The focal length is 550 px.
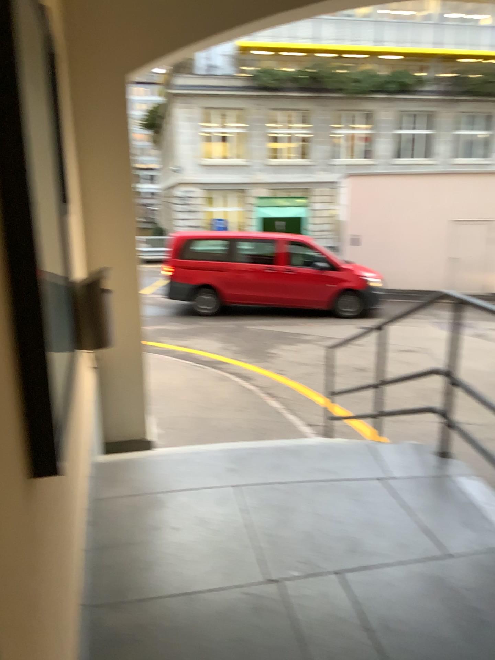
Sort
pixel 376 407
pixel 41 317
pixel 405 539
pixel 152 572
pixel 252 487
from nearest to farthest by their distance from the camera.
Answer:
pixel 41 317 → pixel 152 572 → pixel 405 539 → pixel 252 487 → pixel 376 407

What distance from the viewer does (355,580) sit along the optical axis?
2090mm

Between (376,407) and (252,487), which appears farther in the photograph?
(376,407)

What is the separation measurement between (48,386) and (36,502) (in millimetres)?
226

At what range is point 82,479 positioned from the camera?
6.30 ft

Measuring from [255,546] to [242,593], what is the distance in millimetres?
282

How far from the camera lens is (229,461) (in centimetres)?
307

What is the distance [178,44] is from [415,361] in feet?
9.96

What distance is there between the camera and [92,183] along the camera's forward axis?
4438mm

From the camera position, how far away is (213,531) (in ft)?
7.93

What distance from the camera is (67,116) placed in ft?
11.3

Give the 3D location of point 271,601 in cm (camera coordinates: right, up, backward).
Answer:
(9, -101, -199)

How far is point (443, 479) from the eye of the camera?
282 centimetres

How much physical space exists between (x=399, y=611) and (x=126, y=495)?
1396mm

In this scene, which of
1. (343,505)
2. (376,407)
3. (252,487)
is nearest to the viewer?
(343,505)

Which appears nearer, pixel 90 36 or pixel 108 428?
pixel 90 36

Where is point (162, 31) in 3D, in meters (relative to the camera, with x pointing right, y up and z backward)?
(-0.66, 2.30, -4.30)

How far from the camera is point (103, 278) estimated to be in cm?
464

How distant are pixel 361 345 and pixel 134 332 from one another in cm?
199

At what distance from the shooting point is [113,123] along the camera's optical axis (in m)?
4.39

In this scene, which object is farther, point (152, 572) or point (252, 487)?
point (252, 487)

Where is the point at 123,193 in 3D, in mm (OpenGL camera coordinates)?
(-1025, 1082, -4566)

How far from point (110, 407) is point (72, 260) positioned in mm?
2121
